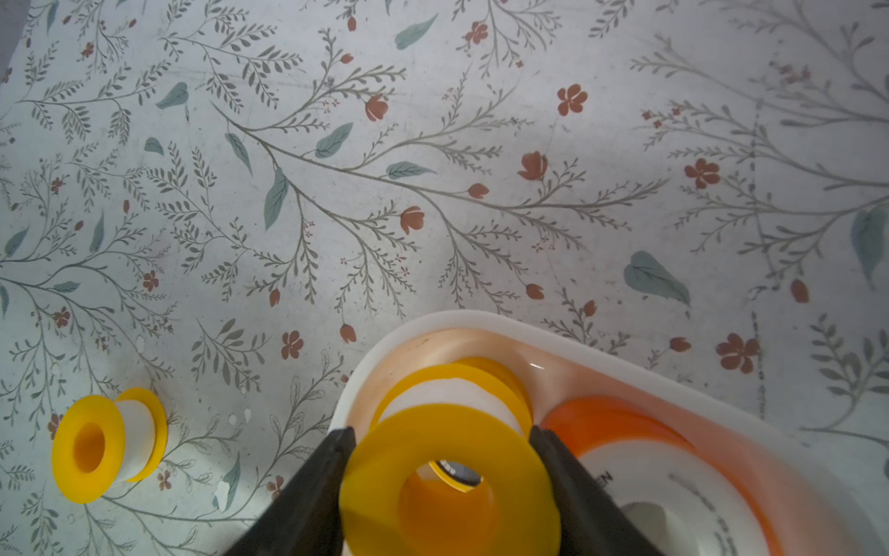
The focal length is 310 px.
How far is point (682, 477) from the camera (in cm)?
10.0
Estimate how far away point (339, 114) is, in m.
0.207
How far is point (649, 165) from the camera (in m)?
0.161
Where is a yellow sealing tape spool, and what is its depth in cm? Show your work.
Position in the image: (405, 514)
Edge pixels: (343, 479), (549, 479)
Size in the image = 549 - 343 = 206 px
True size ≈ 5.0 cm
Depth = focal length * true size / size in the image = 310 * 5.0 / 206 = 7.5 cm
